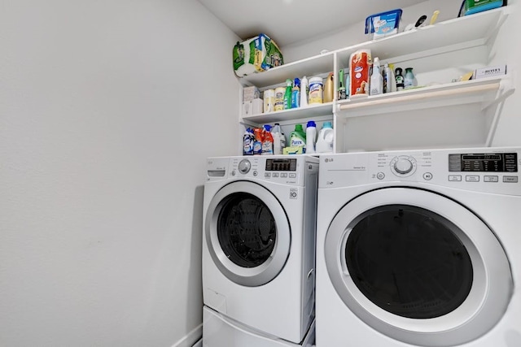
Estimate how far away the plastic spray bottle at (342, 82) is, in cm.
147.9
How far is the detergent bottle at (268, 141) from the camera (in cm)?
174.6
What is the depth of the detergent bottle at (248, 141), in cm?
175.8
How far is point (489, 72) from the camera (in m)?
1.08
